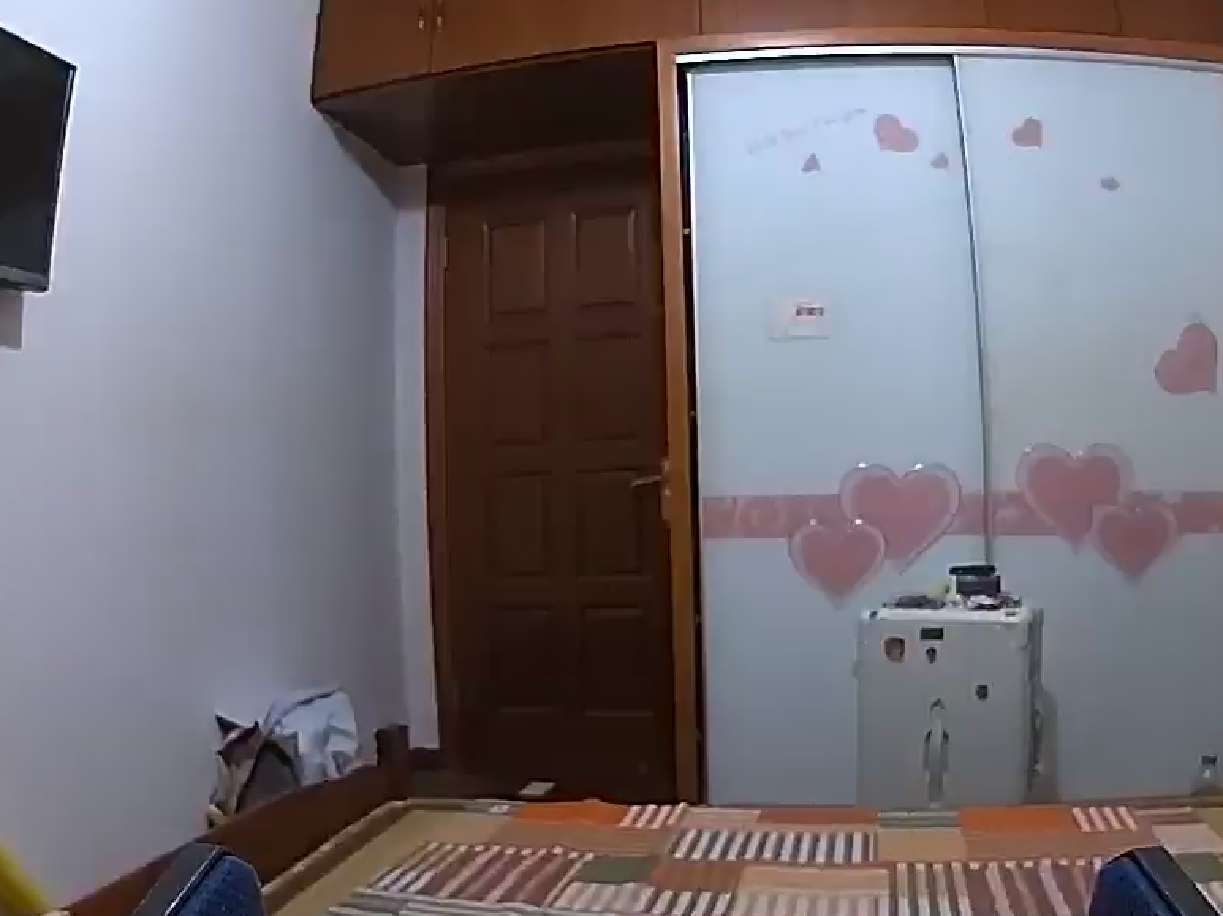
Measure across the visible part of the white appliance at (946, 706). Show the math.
Actual span: about 36.4 cm
Edge pixels: (858, 708), (1035, 706)
Apparent span = sqrt((1035 - 858)^2 + (708 - 706)^2) = 177 px
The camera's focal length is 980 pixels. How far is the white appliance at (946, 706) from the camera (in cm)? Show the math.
Distance from the camera = focal length * actual span / apparent span = 980 * 36.4 / 177 = 201.5 cm
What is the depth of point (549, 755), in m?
3.080
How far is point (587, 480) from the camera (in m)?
3.005
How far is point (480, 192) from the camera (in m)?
3.026
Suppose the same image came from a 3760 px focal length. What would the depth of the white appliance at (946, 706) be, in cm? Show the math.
Distance from the camera = focal length * actual span / apparent span = 3760 * 36.4 / 177 = 773.2 cm
